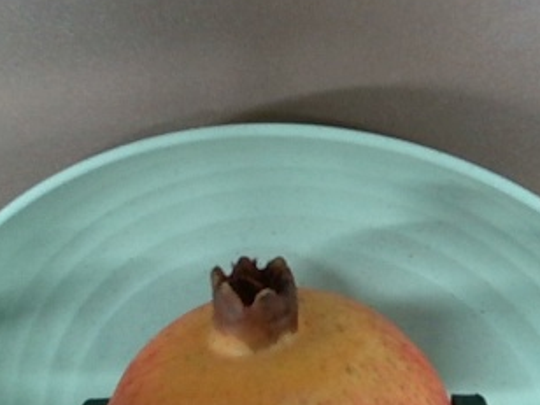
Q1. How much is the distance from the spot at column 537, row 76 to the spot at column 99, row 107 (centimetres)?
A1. 11.3 centimetres

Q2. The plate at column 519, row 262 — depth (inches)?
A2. 6.5 inches

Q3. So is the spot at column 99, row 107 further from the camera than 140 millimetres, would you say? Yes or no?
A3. yes

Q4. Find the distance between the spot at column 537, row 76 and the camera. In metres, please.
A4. 0.159 metres

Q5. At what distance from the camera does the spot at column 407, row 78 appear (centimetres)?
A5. 16.5 centimetres

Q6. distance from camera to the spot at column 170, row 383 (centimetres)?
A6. 12.5 centimetres

